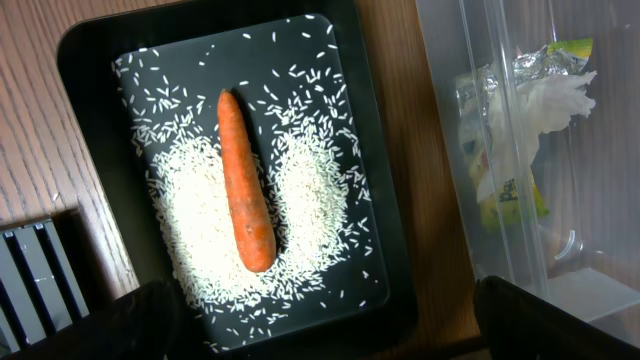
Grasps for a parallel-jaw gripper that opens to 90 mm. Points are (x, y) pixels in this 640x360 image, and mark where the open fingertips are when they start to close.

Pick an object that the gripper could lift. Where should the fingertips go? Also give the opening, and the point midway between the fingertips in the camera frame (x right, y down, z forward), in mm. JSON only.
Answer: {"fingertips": [[212, 187], [273, 175]], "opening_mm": 47, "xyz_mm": [-60, 1, 250]}

